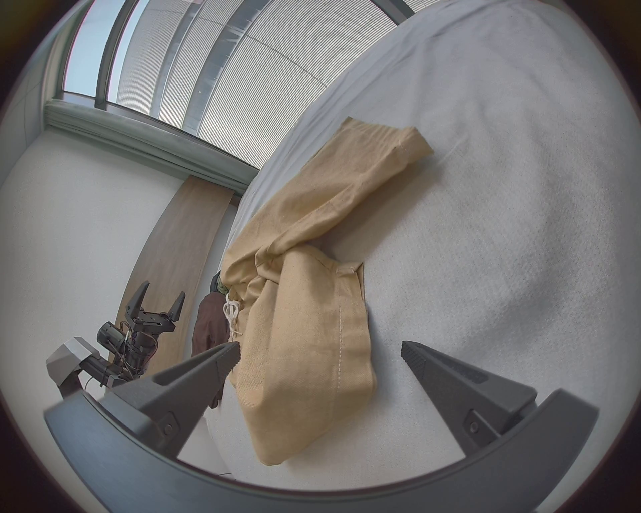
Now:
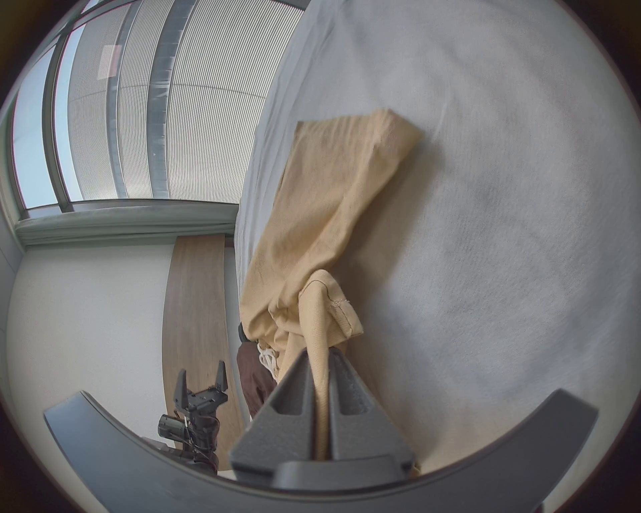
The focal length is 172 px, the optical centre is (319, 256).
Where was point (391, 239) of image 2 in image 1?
[383, 222]
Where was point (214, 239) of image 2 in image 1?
[222, 192]
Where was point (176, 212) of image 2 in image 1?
[199, 152]
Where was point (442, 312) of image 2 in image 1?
[403, 282]
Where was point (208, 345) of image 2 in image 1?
[177, 286]
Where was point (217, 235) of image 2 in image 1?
[227, 190]
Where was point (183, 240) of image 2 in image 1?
[193, 181]
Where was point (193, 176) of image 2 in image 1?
[227, 128]
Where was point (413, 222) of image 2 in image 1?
[404, 213]
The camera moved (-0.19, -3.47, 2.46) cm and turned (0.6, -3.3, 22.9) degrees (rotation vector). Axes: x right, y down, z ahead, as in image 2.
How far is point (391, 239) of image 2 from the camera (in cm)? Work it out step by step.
Match in image 1: (383, 222)
Lens distortion: small
With the camera's turn undone = (383, 222) rotated by (-0.6, 3.3, -22.9) degrees = (376, 199)
Parallax in y = 199 - 239 = -40 px
Pixels from centre = 199 - 256 = -57 px
Depth = (focal length * move down - pixels from centre * move ahead) / parallax = (172 * (-3.47) - (-57) * 2.46) / (-40) = (-596.84 - (-140.22)) / (-40) = -456.62 / (-40) = 11.4 cm
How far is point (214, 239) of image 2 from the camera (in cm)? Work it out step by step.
Match in image 1: (222, 192)
Lens distortion: too large to triangulate
Depth by eye ~ 120.6 cm
